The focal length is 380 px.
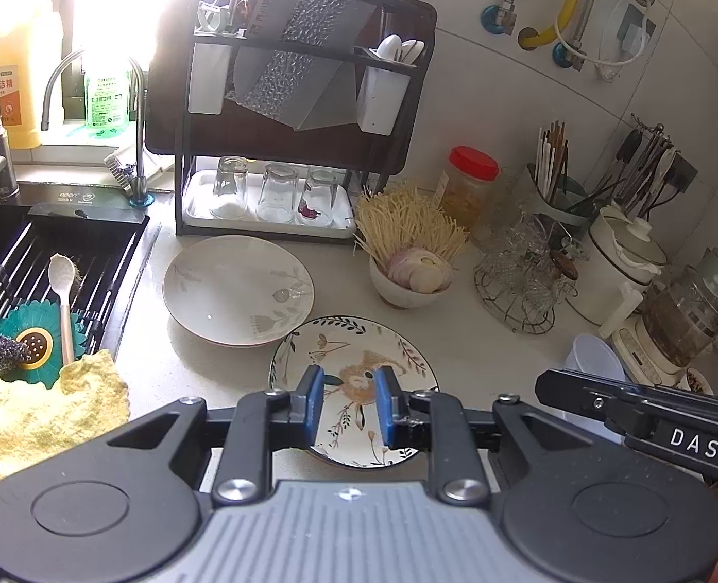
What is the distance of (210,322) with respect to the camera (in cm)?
43.7

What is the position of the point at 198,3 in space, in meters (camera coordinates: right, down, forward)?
(-0.181, -0.327, 0.319)

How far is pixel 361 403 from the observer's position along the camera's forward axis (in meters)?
0.403

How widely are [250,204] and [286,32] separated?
29.8 cm

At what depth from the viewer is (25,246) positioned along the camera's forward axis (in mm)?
456

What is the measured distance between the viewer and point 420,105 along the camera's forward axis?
0.609m

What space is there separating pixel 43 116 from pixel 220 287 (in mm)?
357

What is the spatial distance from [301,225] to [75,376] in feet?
1.261

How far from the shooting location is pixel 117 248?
1.713 ft

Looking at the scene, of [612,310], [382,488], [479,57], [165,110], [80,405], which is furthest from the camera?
[612,310]

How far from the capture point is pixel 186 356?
397mm

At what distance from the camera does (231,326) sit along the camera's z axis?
44.0 cm

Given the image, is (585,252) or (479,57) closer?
(479,57)

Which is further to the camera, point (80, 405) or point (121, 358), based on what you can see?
point (121, 358)

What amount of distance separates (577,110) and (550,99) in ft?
0.247

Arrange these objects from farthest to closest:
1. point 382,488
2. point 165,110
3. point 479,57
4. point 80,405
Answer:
point 479,57, point 165,110, point 80,405, point 382,488

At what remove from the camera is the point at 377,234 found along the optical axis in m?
0.503

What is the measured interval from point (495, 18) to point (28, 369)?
34.62 inches

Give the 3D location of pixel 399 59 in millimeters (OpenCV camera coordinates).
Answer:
(53, -293, 424)

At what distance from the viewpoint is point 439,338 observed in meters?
0.531

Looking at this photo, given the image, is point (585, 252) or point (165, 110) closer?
point (165, 110)

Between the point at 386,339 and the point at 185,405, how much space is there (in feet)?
1.236

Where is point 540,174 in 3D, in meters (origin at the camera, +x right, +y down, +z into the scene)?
(0.339, -0.217, 0.641)
